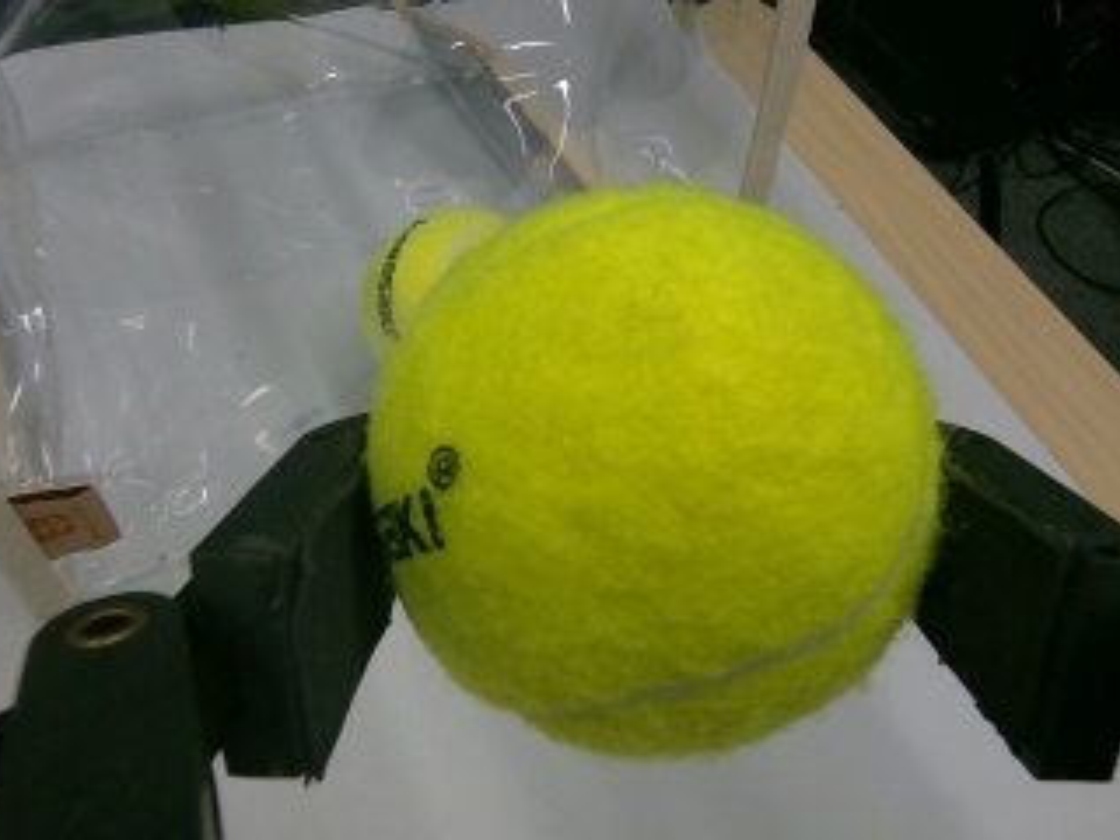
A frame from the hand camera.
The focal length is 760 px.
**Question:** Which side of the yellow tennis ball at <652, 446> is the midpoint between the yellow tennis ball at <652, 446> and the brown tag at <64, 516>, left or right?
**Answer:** Left.

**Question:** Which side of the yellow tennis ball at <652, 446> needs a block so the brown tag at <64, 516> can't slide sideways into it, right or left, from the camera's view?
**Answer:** Left.

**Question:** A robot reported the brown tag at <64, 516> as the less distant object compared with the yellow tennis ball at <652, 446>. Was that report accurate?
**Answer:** No.

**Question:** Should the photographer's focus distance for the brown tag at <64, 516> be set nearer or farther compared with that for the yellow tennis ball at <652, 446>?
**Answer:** Farther.

